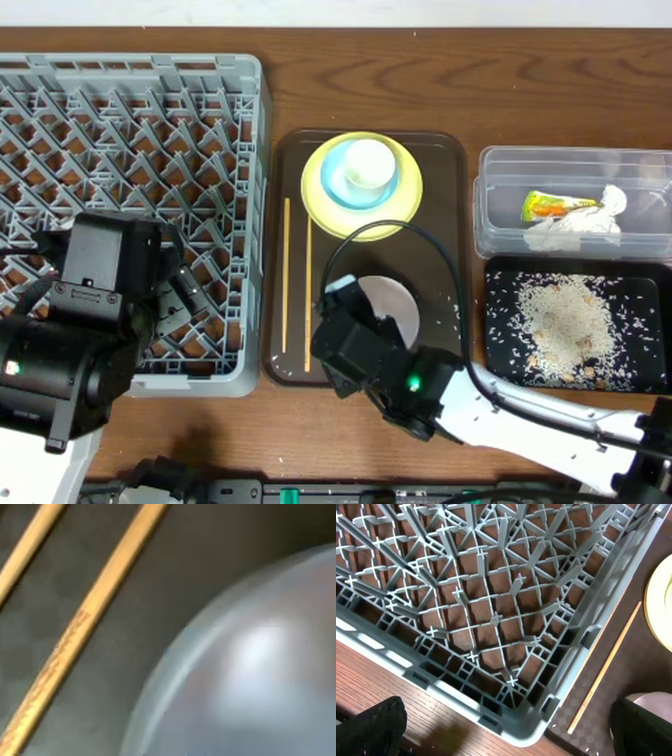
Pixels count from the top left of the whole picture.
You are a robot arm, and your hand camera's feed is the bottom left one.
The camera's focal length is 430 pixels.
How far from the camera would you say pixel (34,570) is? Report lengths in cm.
Maybe 15 cm.
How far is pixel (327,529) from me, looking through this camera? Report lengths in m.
Pixel (327,529) sits about 0.15 m away.
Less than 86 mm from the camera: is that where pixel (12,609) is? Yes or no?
No.
